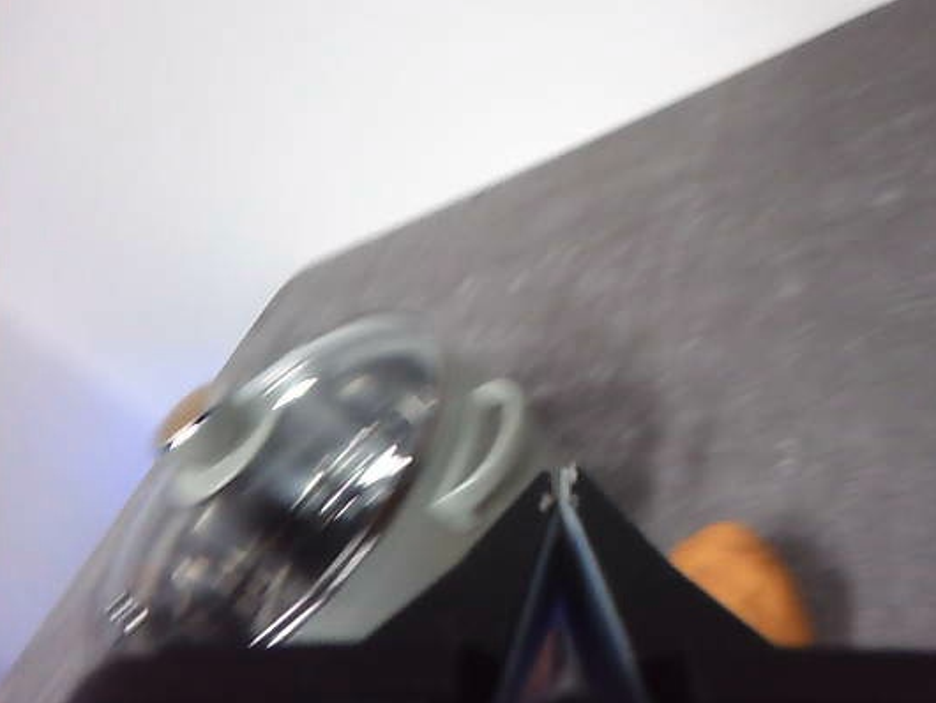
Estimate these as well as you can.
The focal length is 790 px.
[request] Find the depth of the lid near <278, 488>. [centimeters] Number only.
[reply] 49.4
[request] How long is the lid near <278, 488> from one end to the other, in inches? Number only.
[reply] 8.6
